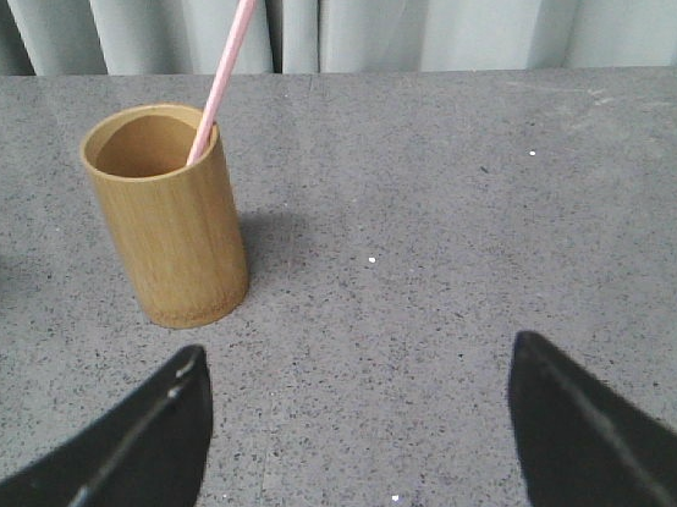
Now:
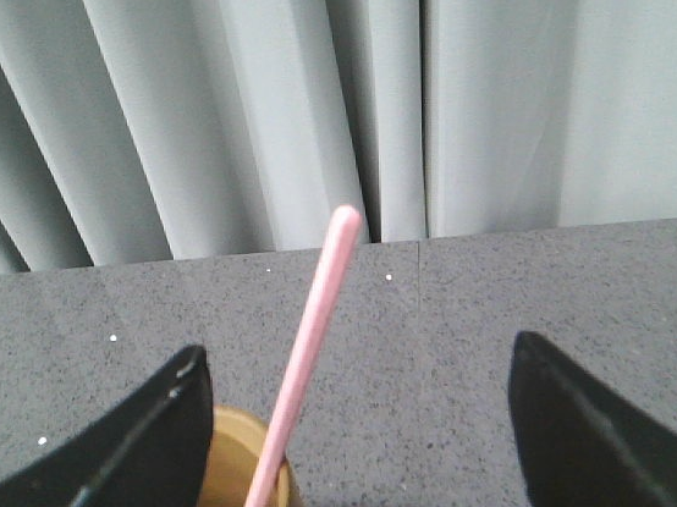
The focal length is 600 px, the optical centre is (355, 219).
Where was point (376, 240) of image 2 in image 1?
[279, 71]
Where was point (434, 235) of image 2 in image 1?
[323, 70]
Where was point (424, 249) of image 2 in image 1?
[315, 79]
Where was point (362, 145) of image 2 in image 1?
out of view
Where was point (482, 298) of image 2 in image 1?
[352, 111]
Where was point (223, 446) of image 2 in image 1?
[176, 128]
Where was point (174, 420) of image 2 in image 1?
on the gripper
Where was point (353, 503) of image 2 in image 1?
[251, 213]
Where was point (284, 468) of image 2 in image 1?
[215, 127]
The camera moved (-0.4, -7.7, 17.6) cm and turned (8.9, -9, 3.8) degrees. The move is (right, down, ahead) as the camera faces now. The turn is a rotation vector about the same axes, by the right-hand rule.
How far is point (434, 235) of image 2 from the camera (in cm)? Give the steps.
In image 1: (323, 70)
Lens distortion: small
Without the rotation = (323, 70) rotated by (-8.9, 9, -3.8) degrees = (411, 165)
Parallax in y = 165 - 235 = -70 px
Pixels from centre = 165 - 219 = -54 px
Depth = (focal length · move down - pixels from centre · move ahead) / parallax = (600 · (-7.7) - (-54) · 17.6) / (-70) = (-4620 - (-950.4)) / (-70) = -3669.6 / (-70) = 52.4 cm
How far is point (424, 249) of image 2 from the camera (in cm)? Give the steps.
In image 1: (315, 79)
Lens distortion: small
Without the rotation = (315, 79) rotated by (-8.9, 9, -3.8) degrees = (403, 174)
Parallax in y = 174 - 249 = -75 px
Pixels from centre = 174 - 219 = -45 px
Depth = (focal length · move down - pixels from centre · move ahead) / parallax = (600 · (-7.7) - (-45) · 17.6) / (-75) = (-4620 - (-792)) / (-75) = -3828 / (-75) = 51.0 cm
